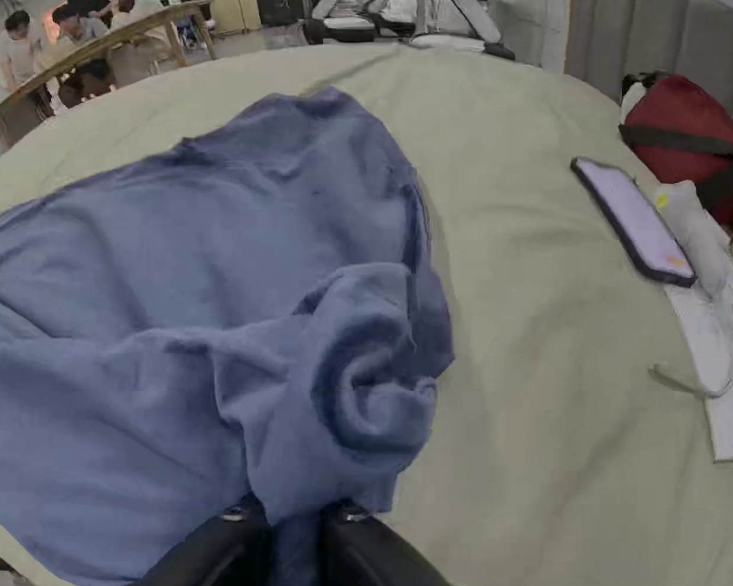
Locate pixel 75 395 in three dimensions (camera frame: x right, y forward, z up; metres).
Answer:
(-0.124, 0.101, -0.040)

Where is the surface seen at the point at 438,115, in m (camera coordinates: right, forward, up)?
(0.087, 0.350, 0.202)

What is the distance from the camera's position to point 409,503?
4.31 inches

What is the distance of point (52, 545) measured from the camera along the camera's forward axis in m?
0.06

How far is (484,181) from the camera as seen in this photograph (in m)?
0.26

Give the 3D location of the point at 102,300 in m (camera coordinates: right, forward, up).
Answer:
(-0.146, 0.148, 0.002)

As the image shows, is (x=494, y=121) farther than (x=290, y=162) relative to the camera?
Yes

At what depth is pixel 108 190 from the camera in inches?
8.51

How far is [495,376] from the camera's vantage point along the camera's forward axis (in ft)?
0.48

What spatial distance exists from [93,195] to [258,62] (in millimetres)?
631

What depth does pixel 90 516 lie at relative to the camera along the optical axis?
0.08 meters

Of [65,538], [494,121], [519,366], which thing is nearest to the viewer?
[65,538]

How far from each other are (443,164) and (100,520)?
1.041ft

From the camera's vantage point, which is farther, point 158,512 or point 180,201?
point 180,201

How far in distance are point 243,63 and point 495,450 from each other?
896 mm

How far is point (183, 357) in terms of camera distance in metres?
0.12

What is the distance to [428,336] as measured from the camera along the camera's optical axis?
0.14m

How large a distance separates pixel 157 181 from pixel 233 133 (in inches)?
2.88

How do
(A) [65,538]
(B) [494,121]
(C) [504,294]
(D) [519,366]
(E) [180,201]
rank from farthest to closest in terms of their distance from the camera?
(B) [494,121], (E) [180,201], (C) [504,294], (D) [519,366], (A) [65,538]

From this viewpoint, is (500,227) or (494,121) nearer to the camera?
(500,227)

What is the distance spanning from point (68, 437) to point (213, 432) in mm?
72

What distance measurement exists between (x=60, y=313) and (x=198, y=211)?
0.11m

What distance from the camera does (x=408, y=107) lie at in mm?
363
